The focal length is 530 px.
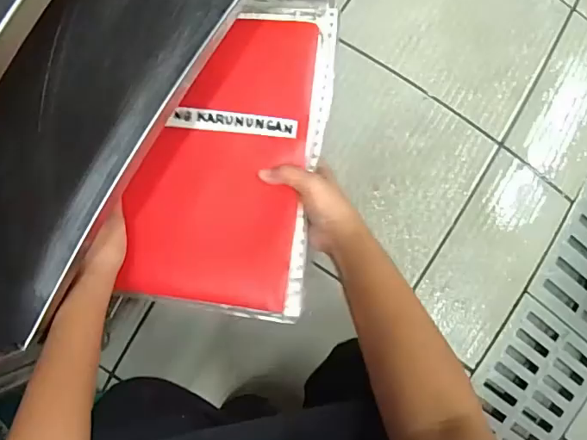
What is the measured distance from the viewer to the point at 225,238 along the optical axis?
529 millimetres

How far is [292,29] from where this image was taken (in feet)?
1.810

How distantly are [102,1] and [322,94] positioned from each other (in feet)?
0.779

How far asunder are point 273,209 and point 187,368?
0.337m

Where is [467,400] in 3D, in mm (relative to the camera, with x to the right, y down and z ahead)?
(140, 136, 385)

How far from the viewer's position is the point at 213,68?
0.551m

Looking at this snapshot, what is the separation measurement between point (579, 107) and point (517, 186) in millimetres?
184

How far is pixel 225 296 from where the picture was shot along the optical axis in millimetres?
525

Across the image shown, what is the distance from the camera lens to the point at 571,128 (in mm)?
750

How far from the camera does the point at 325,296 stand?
2.394 ft

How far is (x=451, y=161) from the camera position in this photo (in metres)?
0.746

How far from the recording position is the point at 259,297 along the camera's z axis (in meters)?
0.520

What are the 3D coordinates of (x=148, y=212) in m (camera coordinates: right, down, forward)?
(-0.148, -0.010, 0.535)

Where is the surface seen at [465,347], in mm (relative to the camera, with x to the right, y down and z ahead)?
(255, 177, 736)

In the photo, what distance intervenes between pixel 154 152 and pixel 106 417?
282mm

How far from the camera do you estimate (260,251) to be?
1.721ft

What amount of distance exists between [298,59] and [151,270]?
26.9 cm
